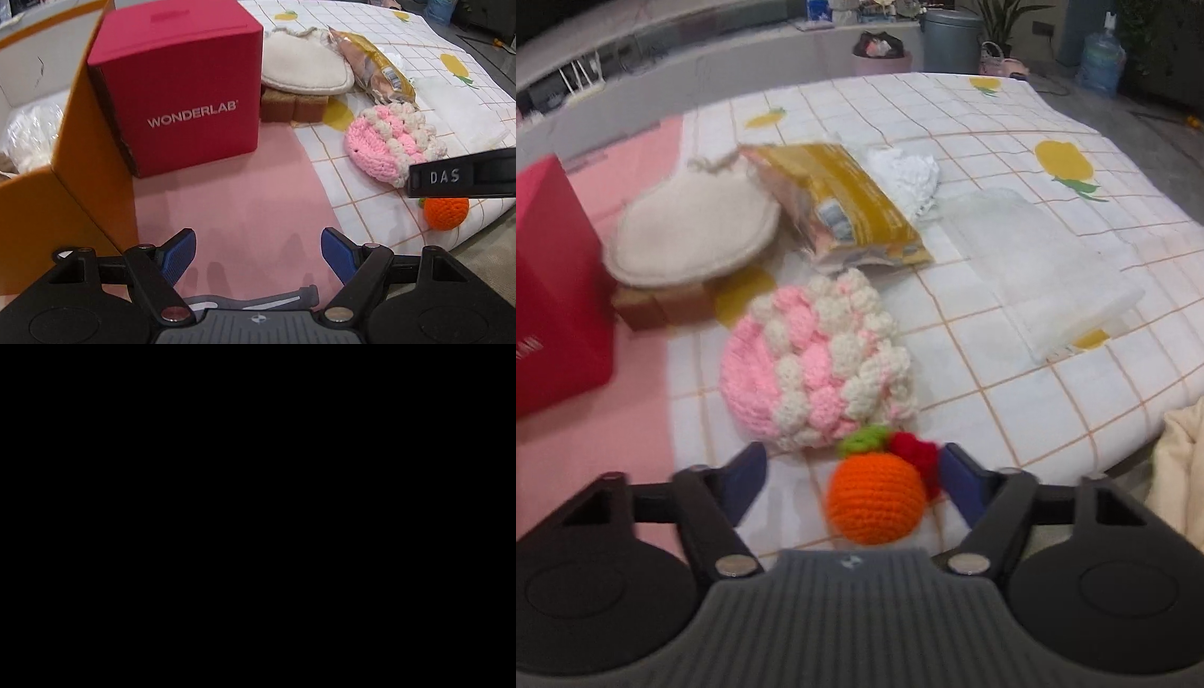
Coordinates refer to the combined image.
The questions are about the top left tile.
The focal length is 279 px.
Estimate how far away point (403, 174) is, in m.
0.22
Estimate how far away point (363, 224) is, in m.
0.21
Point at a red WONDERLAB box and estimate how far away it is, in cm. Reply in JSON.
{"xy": [182, 86], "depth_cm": 17.9}
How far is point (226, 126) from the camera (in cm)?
22.2
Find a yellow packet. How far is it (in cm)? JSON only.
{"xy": [372, 66], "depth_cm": 28.5}
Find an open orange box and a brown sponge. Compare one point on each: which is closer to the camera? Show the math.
Open orange box: pixel (33, 179), depth ≈ 9.0 cm
Brown sponge: pixel (289, 106), depth ≈ 26.4 cm
Depths: 9.0 < 26.4
Answer: open orange box
